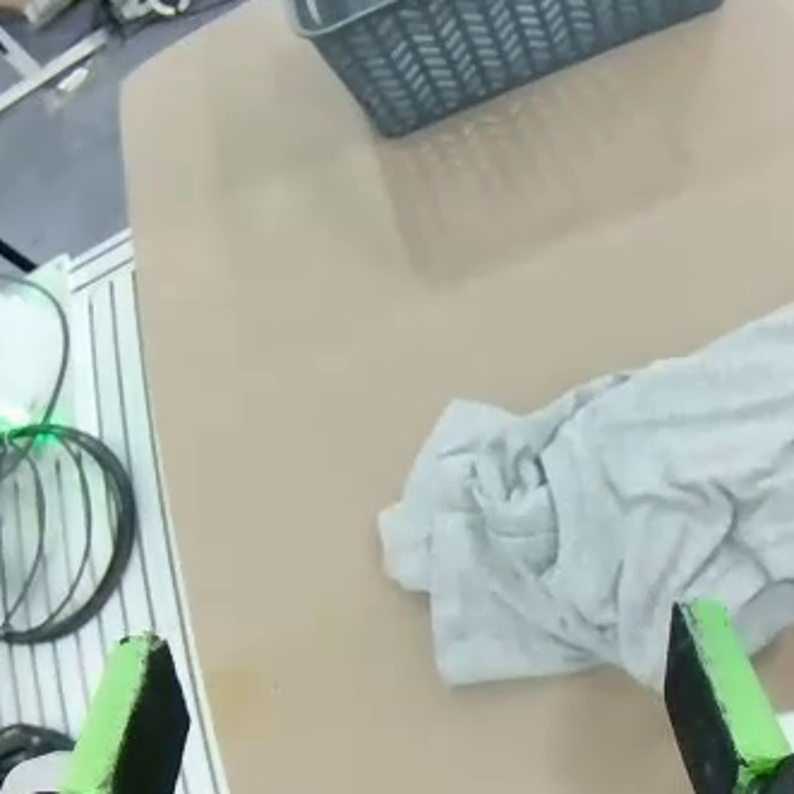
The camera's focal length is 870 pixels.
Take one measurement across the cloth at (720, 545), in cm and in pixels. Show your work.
Physical size: about 16.4 cm
Edge pixels: (660, 362), (755, 649)
Apparent size = sqrt((755 - 660)^2 + (649 - 362)^2) = 302 px
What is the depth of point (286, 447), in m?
0.561
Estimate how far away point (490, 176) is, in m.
0.583
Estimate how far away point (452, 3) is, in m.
0.513
